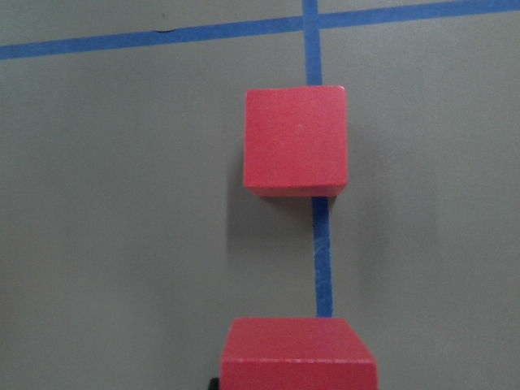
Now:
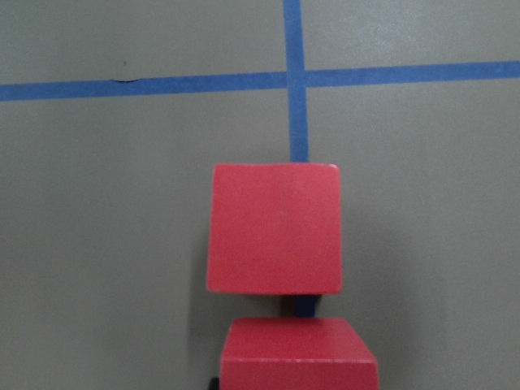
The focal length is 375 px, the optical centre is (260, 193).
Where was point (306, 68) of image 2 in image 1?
[320, 12]
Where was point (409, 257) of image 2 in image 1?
[407, 169]
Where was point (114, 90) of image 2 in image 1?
[157, 39]
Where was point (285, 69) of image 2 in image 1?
[301, 13]
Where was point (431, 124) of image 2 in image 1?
[428, 56]
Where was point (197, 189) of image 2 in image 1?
[230, 120]
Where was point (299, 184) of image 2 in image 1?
[313, 102]
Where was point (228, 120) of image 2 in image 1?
[254, 61]
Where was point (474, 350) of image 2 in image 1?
[460, 242]
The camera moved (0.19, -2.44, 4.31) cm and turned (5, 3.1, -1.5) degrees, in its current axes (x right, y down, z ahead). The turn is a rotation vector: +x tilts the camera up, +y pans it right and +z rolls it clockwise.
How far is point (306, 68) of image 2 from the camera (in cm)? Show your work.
Match in image 1: (320, 12)
Lens distortion: small
With the camera's turn undone = (320, 12) rotated by (-5, -3.1, 1.5) degrees = (302, 53)
Shift in y = 53 - 68 = -15 px
Pixels from centre = 53 - 193 = -140 px
Depth = (focal length · move down - pixels from centre · move ahead) / shift = (375 · (-2.44) - (-140) · 4.31) / (-15) = (-915 - (-603.4)) / (-15) = -311.6 / (-15) = 20.8 cm
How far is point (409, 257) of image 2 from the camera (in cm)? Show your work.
Match in image 1: (407, 169)
Lens distortion: small
With the camera's turn undone = (407, 169) rotated by (-5, -3.1, 1.5) degrees = (384, 205)
Shift in y = 205 - 257 = -52 px
Pixels from centre = 205 - 193 = 12 px
Depth = (focal length · move down - pixels from centre · move ahead) / shift = (375 · (-2.44) - 12 · 4.31) / (-52) = (-915 - 51.72) / (-52) = -966.72 / (-52) = 18.6 cm
